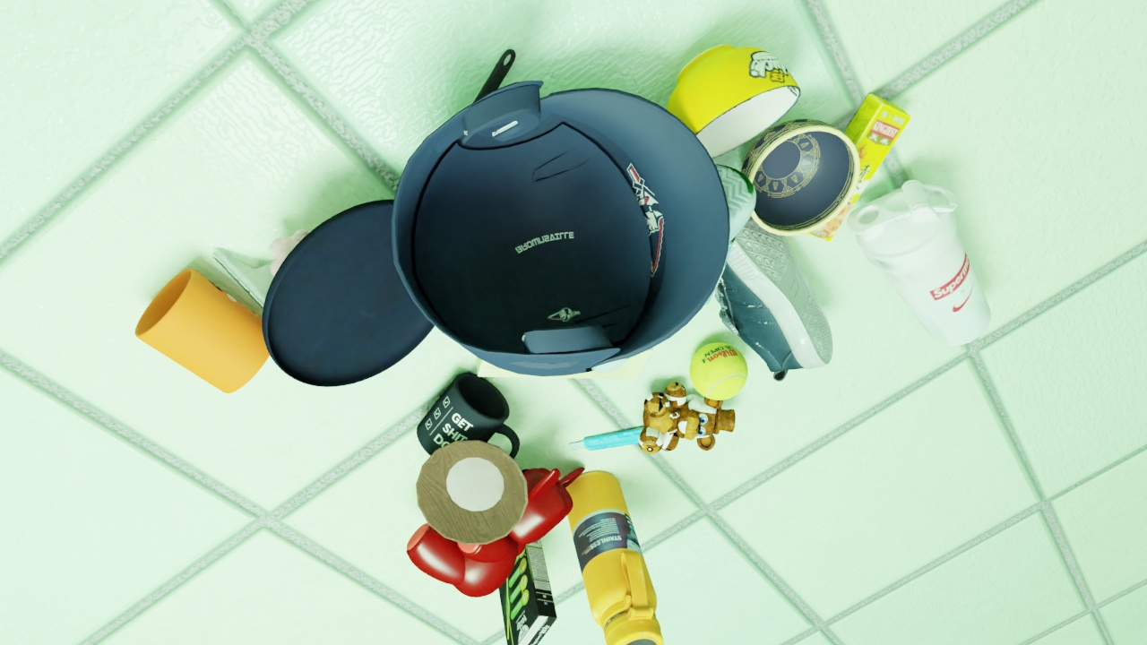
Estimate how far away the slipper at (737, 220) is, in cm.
79.6
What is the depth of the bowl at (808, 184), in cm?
79.7
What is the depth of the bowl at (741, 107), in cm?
72.6
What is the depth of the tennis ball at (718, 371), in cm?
93.0
